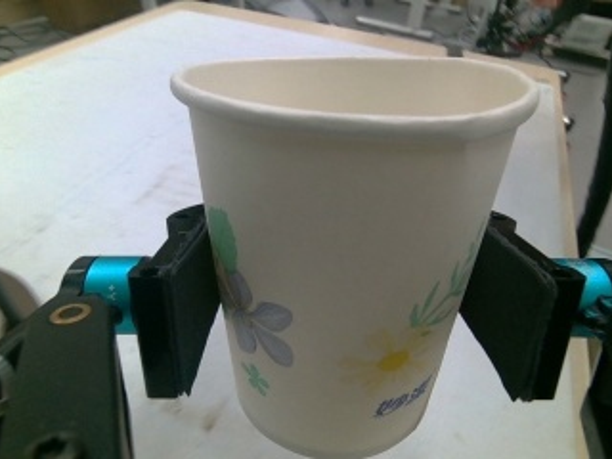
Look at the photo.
(1) Need to know if the surface at 35,226 is further from the camera than the surface at 482,184. Yes or no?
Solution: Yes
(2) in the picture how much farther away the surface at 14,44 is than the surface at 356,278
[millimetres]
Solution: 2022 millimetres
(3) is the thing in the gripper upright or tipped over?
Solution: upright
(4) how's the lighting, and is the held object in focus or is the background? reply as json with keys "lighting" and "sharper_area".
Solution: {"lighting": "bright", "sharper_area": "held object"}
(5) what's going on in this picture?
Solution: a gripper with black pads is holding a white paper cup with a floral print over a white-topped table.
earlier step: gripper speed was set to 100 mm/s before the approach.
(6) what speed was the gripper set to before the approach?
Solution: it was set to 100 mm/s.
